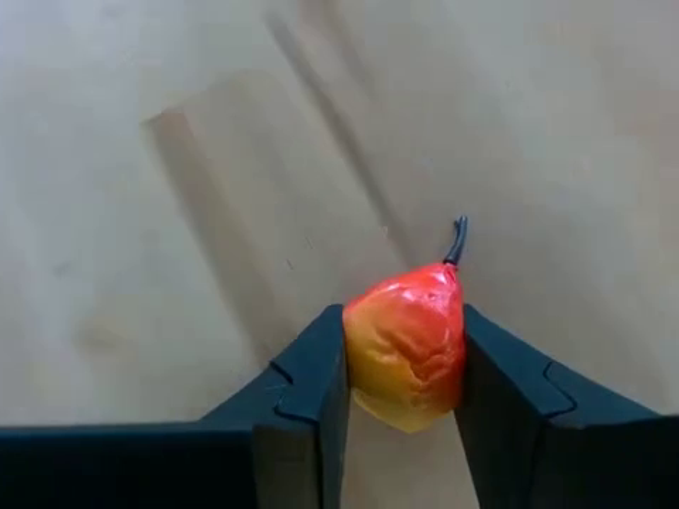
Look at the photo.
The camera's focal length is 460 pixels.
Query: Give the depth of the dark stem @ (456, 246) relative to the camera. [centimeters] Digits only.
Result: 11.3
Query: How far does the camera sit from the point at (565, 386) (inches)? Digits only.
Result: 2.5
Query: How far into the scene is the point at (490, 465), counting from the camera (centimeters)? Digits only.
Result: 7.6
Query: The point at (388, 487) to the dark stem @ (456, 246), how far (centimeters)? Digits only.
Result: 5.9
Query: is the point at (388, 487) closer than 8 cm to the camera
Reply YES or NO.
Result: NO
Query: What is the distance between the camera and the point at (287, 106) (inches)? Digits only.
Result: 4.9
